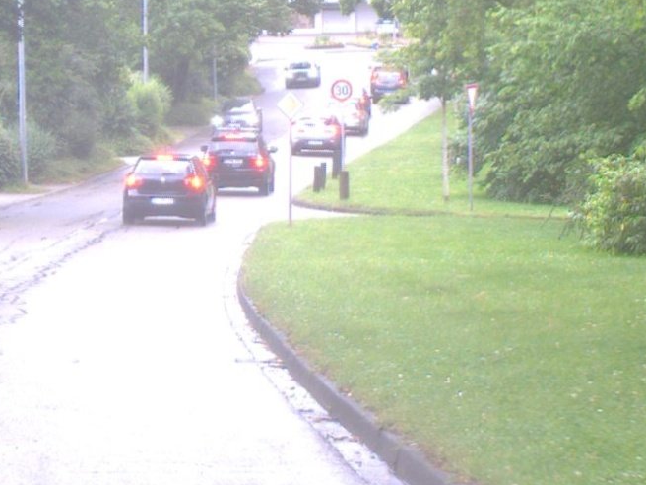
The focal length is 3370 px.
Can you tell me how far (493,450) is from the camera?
1497cm

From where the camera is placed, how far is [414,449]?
17017mm

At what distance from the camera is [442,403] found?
57.3ft

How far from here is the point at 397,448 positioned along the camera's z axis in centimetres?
1754

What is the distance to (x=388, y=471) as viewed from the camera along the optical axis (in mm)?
16455

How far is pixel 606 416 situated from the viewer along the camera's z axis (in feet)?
51.7

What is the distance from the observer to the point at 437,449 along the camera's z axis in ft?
52.9
